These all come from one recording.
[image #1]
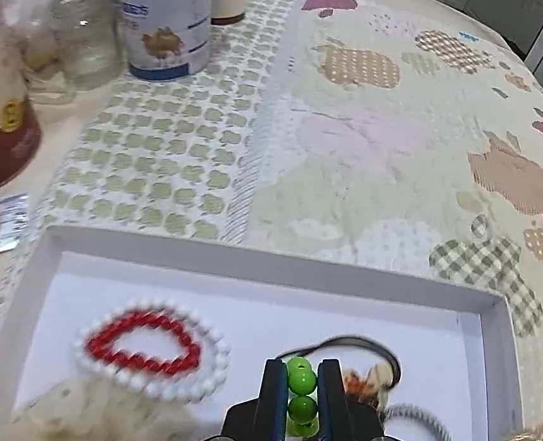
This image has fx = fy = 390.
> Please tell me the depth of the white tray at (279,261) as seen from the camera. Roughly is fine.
About 10 inches from the camera.
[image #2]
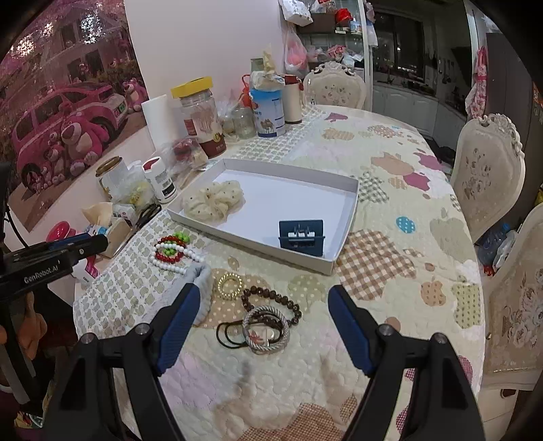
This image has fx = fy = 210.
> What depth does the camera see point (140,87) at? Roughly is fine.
About 16 inches.
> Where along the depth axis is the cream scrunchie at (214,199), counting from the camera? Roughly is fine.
I'd say 15 inches.
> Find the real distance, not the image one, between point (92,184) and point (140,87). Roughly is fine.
Close to 12 inches.
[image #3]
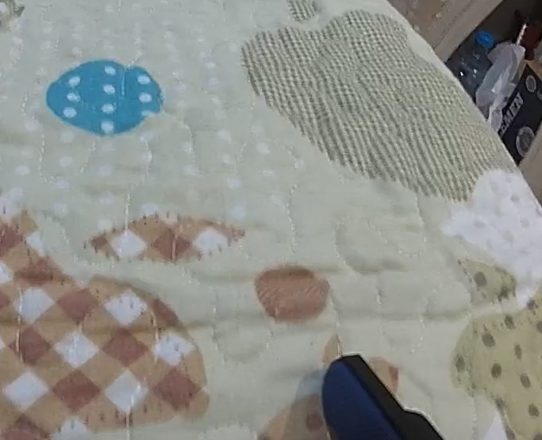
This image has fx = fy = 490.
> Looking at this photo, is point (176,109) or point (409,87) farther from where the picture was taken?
Point (409,87), it's more distant.
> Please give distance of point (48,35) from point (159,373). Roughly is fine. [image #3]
About 6 inches.
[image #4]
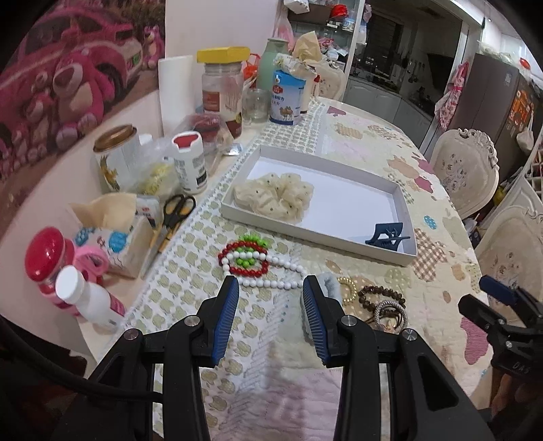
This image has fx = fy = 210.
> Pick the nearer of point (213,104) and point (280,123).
That would be point (213,104).
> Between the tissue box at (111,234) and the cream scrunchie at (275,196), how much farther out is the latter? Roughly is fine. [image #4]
The cream scrunchie at (275,196) is farther by 4 inches.
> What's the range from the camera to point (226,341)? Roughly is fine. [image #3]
About 5 inches from the camera.
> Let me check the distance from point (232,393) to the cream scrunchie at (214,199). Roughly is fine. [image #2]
I'd say 12 inches.
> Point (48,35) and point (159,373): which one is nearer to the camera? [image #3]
I'd say point (159,373).
